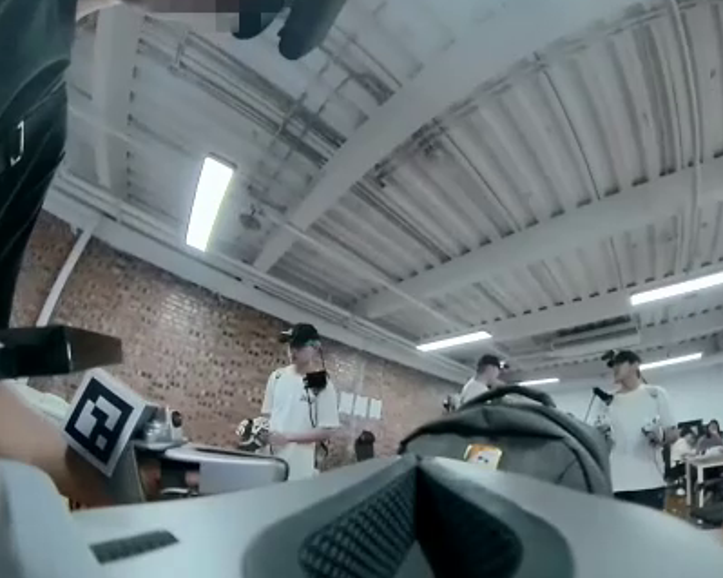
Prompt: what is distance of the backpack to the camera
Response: About 0.26 meters.

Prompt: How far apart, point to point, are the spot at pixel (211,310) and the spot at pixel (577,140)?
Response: About 4.07 meters.

